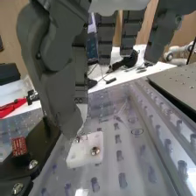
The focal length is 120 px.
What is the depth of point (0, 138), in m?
0.262
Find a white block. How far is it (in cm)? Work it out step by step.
Location: (83, 157)
Opposite edges: (68, 153), (103, 145)
Span in pixels = sqrt((103 - 68)^2 + (153 - 145)^2) = 36 px
Real span ≈ 4.1 cm
Distance from the camera = focal length * real span / span in pixels = 120 * 4.1 / 36 = 13.7 cm
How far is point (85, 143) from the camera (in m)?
0.145
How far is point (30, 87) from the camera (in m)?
1.139
